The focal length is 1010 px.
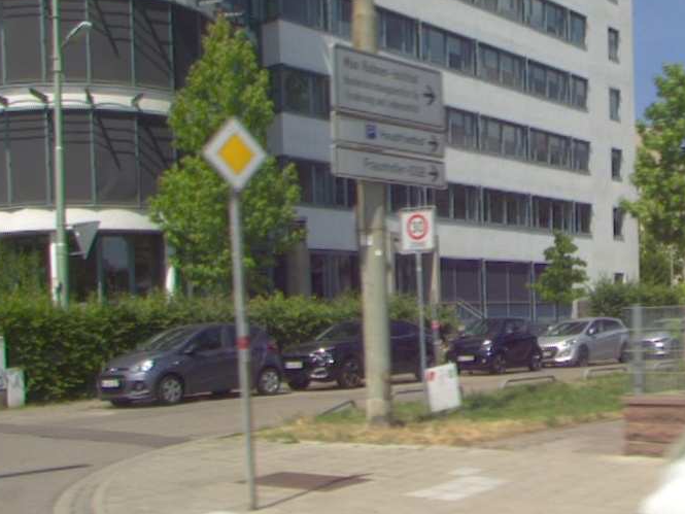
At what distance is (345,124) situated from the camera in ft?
40.4

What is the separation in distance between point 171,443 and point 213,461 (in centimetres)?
246

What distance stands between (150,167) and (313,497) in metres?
21.4

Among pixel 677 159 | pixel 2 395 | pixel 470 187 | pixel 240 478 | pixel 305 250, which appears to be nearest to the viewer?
pixel 240 478

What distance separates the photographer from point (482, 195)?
44.6 m

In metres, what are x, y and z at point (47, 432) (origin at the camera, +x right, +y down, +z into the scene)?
(-4.18, 2.47, 15.47)

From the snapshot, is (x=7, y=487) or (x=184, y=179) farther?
(x=184, y=179)

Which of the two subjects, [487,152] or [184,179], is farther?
[487,152]

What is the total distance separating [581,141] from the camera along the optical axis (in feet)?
167

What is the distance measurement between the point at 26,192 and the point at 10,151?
1080 mm

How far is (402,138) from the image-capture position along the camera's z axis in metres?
13.0

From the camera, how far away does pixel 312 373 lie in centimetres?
2206

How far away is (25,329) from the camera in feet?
69.5

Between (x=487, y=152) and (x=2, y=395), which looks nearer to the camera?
(x=2, y=395)

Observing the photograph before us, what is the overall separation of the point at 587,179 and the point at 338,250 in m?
18.6

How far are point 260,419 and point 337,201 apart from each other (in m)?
22.5

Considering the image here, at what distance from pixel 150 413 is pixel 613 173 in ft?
131

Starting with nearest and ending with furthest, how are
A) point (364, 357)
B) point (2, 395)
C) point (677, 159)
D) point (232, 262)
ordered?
point (677, 159) → point (2, 395) → point (364, 357) → point (232, 262)

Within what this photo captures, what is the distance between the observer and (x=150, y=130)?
29176mm

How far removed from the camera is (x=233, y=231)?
87.6 ft

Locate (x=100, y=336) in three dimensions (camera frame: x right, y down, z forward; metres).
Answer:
(-4.81, 1.61, 21.73)

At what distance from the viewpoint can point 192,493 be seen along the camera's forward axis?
30.8ft

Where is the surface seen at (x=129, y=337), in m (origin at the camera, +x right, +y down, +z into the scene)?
(-4.39, 1.67, 22.45)
